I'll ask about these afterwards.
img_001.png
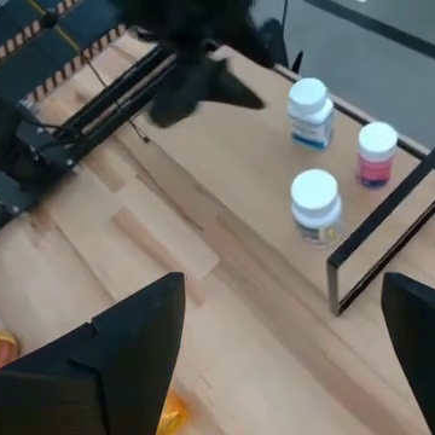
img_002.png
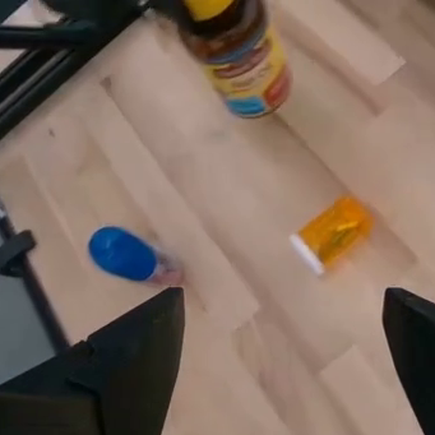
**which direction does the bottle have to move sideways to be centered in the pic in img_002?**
Right.

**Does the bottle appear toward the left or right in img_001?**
Right.

